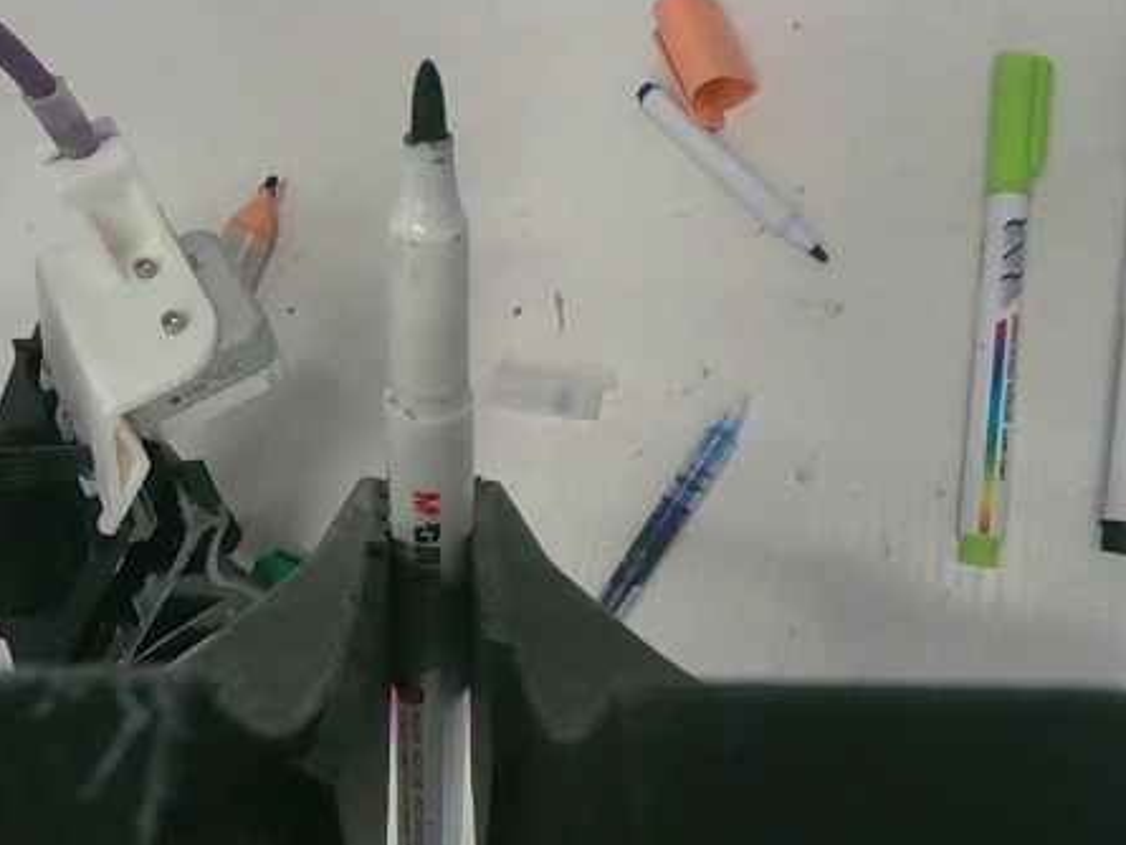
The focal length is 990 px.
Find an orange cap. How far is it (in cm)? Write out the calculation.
Pixel: (697, 39)
Edges: (672, 69), (735, 38)
Size in the image = sqrt((735 - 672)^2 + (69 - 38)^2) = 70 px
Real size: about 2.2 cm
Depth = focal length * real size / size in the image = 990 * 2.2 / 70 = 31.1 cm
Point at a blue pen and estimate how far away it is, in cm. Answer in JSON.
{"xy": [712, 449], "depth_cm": 29.5}
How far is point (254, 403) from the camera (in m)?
0.403
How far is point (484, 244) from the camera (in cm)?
35.9
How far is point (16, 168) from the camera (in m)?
0.534
